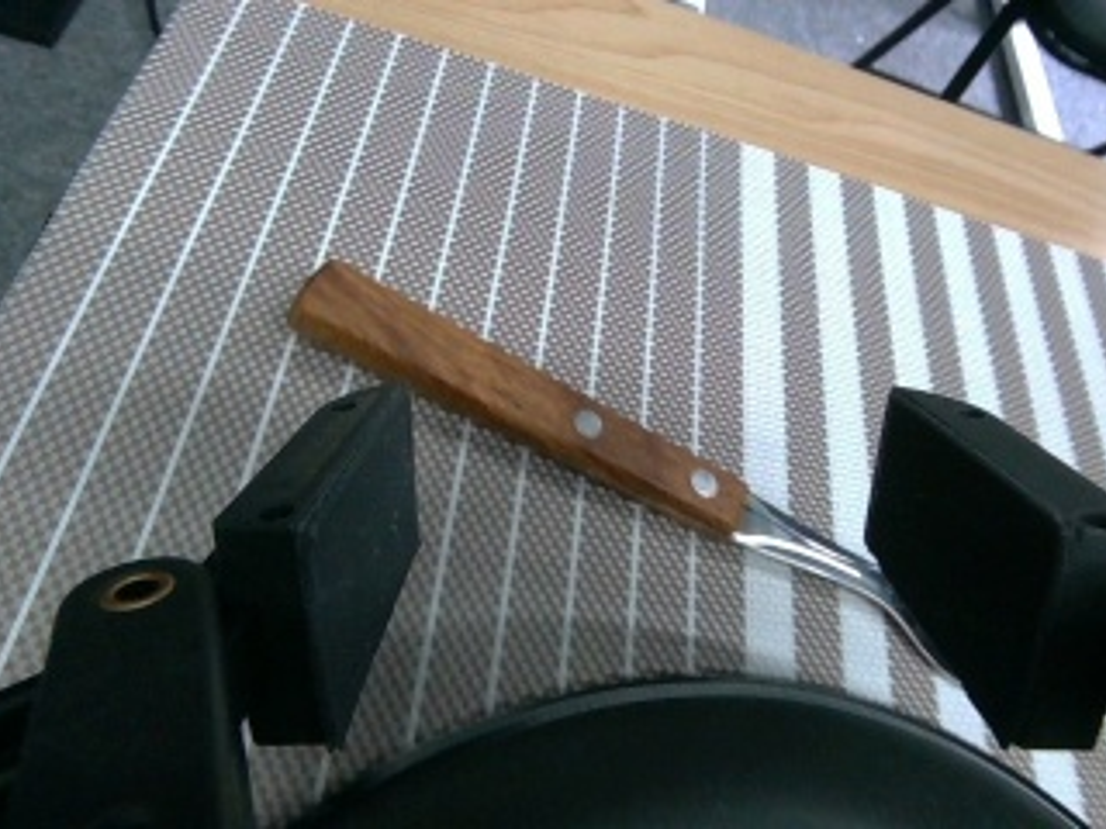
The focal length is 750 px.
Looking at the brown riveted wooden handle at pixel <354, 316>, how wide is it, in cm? 1.5
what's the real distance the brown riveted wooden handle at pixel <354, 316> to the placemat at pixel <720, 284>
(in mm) 95
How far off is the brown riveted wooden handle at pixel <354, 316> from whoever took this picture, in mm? 149
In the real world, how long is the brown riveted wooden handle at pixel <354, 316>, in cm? 9.8
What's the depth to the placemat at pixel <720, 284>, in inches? 7.7
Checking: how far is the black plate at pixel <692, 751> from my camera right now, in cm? 11.2
